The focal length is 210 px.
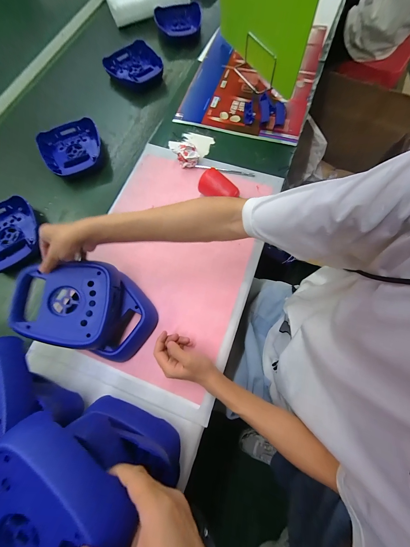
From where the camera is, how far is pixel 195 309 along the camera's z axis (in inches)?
18.97

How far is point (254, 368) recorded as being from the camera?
54.5 cm

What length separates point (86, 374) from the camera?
1.437ft

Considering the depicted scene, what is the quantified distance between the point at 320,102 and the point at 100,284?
48.64 inches

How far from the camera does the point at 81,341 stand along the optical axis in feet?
1.225

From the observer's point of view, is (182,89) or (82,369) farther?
(182,89)

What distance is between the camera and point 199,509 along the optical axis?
972 millimetres

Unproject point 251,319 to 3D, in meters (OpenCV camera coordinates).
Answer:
(0.131, 0.130, 0.596)

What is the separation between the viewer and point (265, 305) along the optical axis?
0.609 meters

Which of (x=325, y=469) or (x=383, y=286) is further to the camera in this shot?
(x=325, y=469)

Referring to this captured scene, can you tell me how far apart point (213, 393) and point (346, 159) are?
1.294 metres

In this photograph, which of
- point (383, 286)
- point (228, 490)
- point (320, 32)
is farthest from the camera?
point (228, 490)

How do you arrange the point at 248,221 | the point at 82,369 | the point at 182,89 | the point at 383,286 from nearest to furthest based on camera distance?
1. the point at 383,286
2. the point at 248,221
3. the point at 82,369
4. the point at 182,89

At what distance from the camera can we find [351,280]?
325 millimetres

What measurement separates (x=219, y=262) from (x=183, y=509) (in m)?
0.386

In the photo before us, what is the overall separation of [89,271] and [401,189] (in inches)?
17.69

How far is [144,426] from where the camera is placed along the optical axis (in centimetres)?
34.4

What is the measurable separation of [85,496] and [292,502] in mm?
714

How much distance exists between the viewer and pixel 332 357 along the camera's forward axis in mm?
316

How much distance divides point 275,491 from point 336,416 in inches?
45.89

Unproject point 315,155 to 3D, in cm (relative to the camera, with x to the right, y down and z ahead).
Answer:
(48.9, -52.1, 93.7)

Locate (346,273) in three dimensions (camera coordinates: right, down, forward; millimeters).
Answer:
(227, 0, 342)

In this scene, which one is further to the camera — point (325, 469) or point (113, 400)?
point (113, 400)
